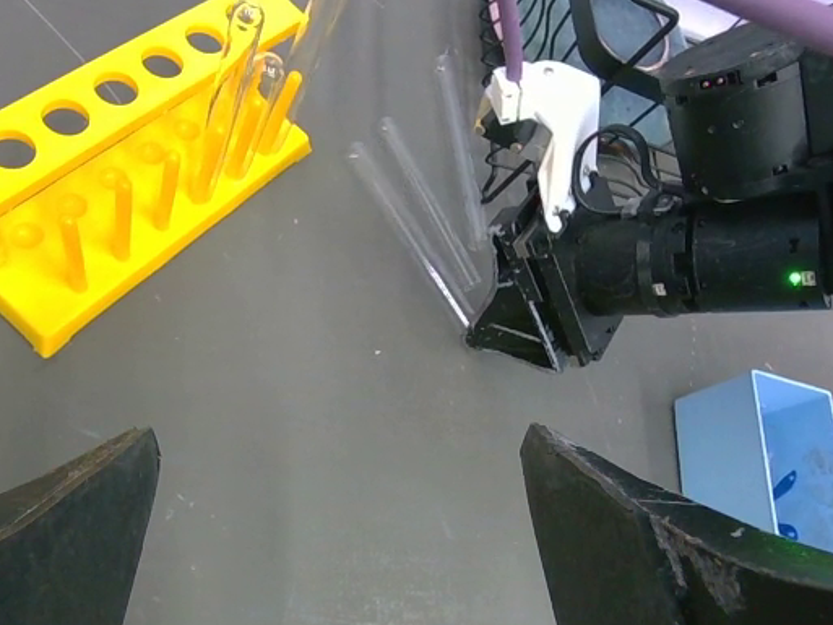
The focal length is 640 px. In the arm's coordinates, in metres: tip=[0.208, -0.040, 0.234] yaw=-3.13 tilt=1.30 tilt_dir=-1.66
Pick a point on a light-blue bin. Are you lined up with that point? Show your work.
Light-blue bin: at (755, 432)
Going straight down, the gripper lands at: (204, 553)
Gap right in the image ≈ 0.342 m
Gap up in the image ≈ 0.083 m
Image right, in the arm's axes = (cos(yaw), sin(yaw)) = (cos(-3.13), sin(-3.13)) = (-1.000, -0.012)
Image up, in the arm's axes = (-sin(yaw), cos(yaw)) = (0.012, -1.000)
Move = gap right · image right + gap up · image up = 0.342 · (-1.000, -0.012) + 0.083 · (0.012, -1.000) = (-0.341, -0.087) m
New position = tip + move = (0.208, -0.040) + (-0.341, -0.087) = (-0.133, -0.127) m
Length of the move = √((-0.341)² + (-0.087)²) = 0.352 m
Lined up (within 0.02 m)? 0.352 ≥ 0.02, so no
